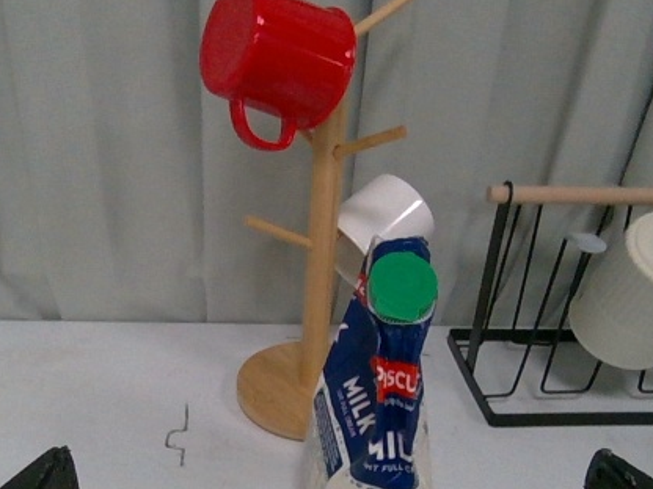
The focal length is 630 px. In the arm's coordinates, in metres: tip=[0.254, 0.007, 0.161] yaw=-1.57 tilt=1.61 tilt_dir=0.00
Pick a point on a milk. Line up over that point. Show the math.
Milk: at (372, 439)
Spot straight below the gripper: below the picture
Offset right in the picture ≈ 0.041 m
Offset up in the picture ≈ 0.126 m
Picture right, in the arm's axes = (cos(yaw), sin(yaw)) = (cos(-1.57), sin(-1.57)) = (0.001, -1.000)
Picture up, in the arm's axes = (-sin(yaw), cos(yaw)) = (1.000, 0.001)
Move = offset right × picture right + offset up × picture up = 0.041 × (0.001, -1.000) + 0.126 × (1.000, 0.001) = (0.126, -0.041) m
New position = tip + move = (0.254, 0.007) + (0.126, -0.041) = (0.380, -0.034) m
Length of the move = √(0.126² + (-0.041)²) = 0.133 m
Lined up before moving (within 0.02 m)? 0.133 ≥ 0.02, so no
